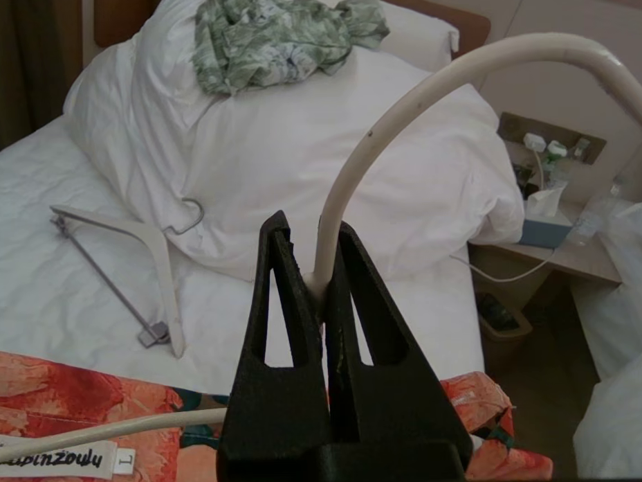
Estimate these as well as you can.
For this image, determine the depth of point 548,253.
1405 mm.
Measured from the camera, is point 227,362 farther than point 443,56?
No.
Now find how far point 443,56 is from point 196,302.
930 mm.
Which one is less deep in the scene, point 636,451 or point 196,302?
Point 196,302.
Checking: how far is point 540,257 from my camera right now?
1385 mm.
In this photo, does point 198,191 lie less than 500 mm from the point the shot was taken from?
No.
Now find how far point 198,191 is from point 540,257.
1039 mm.
